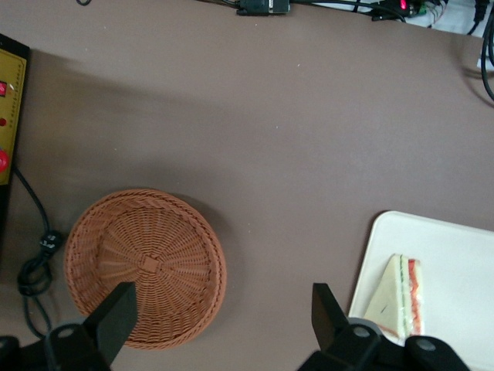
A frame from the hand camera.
Query: How much reach is still needed along the approach axis to get level with the round reddish-brown wicker basket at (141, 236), in centimetres? Reply in plain English.
Result: Along the tool axis, the round reddish-brown wicker basket sits beyond the tool tip by 38.0 cm.
Query: Which direction, left or right, aligns the end effector with the round reddish-brown wicker basket? Reply in plain English.
Result: To line up with the round reddish-brown wicker basket, the gripper must shift left.
